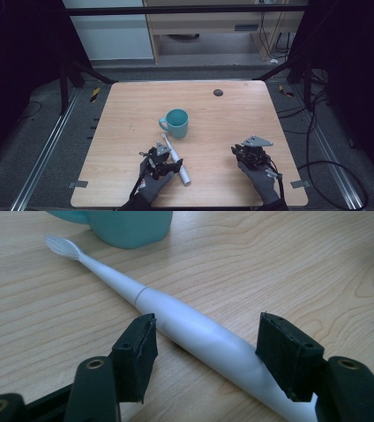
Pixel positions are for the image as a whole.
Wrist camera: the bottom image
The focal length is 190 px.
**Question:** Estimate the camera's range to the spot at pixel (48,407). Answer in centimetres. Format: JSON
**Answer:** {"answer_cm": 6.0}

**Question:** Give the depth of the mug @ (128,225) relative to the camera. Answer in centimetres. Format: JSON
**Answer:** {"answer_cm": 13.9}

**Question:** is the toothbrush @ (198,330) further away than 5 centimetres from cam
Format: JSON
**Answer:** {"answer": true}

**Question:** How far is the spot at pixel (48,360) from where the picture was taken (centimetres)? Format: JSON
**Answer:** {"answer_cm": 11.2}

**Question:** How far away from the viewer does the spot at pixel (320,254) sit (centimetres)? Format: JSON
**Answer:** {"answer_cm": 18.7}

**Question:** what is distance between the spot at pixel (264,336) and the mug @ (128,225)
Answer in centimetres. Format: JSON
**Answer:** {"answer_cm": 12.0}

